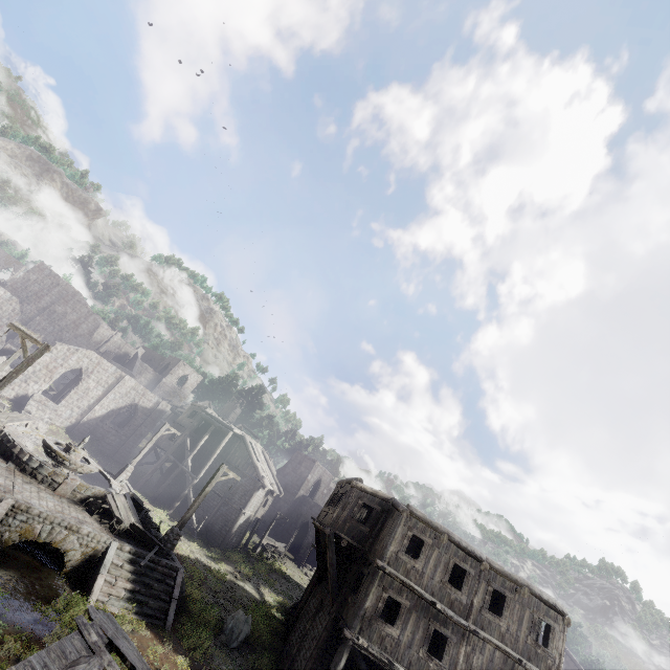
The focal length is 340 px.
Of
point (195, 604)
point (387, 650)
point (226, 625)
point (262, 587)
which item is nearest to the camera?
point (387, 650)

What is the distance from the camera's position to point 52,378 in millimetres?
32875

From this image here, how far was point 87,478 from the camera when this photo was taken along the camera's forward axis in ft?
58.5

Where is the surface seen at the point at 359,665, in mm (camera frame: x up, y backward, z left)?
(-13526, -13719, -1007)

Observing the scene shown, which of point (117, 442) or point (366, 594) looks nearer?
point (366, 594)

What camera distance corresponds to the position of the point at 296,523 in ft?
142

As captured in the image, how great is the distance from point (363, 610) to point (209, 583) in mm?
12928

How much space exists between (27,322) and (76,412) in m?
22.2

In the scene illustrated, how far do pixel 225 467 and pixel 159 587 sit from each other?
5.57 metres

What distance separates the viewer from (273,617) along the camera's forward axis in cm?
2366

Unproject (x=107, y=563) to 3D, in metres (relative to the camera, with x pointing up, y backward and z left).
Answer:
(-9.21, -13.48, 9.17)

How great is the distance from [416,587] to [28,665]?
14.6 m

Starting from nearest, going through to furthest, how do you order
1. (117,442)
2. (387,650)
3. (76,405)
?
1. (387,650)
2. (76,405)
3. (117,442)

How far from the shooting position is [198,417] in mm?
36594

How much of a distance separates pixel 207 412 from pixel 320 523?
912 inches

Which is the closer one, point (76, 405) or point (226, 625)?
point (226, 625)

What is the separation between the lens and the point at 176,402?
64.3m

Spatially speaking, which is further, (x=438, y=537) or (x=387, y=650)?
(x=438, y=537)

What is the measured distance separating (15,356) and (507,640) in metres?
29.8

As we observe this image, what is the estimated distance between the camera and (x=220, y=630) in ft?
56.0

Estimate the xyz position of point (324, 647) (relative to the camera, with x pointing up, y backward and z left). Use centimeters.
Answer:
(-1426, -1529, 50)

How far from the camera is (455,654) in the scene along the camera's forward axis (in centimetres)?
1445

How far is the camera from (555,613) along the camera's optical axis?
15.9 meters
